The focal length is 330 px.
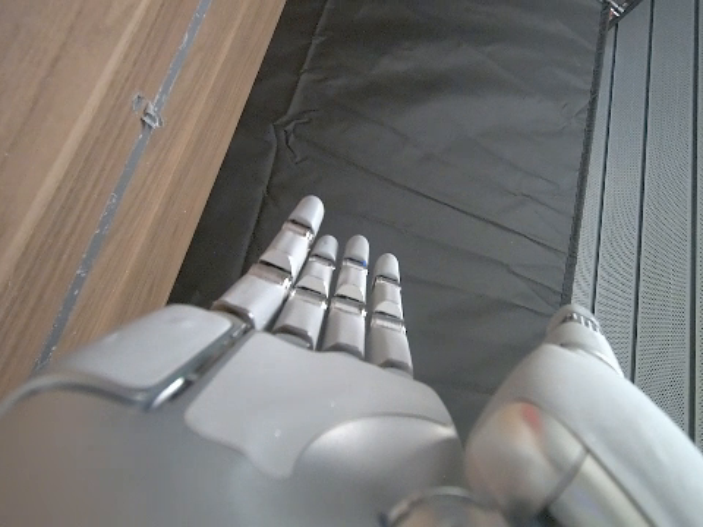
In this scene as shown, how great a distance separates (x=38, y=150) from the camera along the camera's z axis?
0.741ft

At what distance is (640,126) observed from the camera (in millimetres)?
1481

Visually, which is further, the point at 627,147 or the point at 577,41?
the point at 627,147

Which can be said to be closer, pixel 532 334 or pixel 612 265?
pixel 532 334

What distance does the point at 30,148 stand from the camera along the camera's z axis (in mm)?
220

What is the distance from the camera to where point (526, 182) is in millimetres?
800

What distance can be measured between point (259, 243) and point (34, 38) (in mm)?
426

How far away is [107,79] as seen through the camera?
10.48 inches

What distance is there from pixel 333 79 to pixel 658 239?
1466mm

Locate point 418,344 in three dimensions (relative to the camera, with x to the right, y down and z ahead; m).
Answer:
(0.144, 0.160, 0.672)

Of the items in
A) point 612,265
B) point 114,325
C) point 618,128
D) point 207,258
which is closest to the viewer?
point 114,325

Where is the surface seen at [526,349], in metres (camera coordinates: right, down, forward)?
(0.428, 0.193, 0.742)

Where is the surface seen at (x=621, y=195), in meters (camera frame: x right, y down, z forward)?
(1.332, -0.310, 1.471)

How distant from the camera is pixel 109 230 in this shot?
1.085 ft

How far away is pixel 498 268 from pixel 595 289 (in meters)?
1.106

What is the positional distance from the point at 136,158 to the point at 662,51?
2276 millimetres

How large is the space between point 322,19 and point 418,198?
0.398 meters

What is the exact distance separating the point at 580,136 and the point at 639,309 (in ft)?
2.762

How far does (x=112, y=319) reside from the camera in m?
0.390

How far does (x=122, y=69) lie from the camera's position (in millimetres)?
279

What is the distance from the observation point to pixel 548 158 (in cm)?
82.9

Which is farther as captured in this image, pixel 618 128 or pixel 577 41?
pixel 618 128

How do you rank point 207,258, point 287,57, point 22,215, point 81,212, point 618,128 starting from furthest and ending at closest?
point 618,128, point 287,57, point 207,258, point 81,212, point 22,215
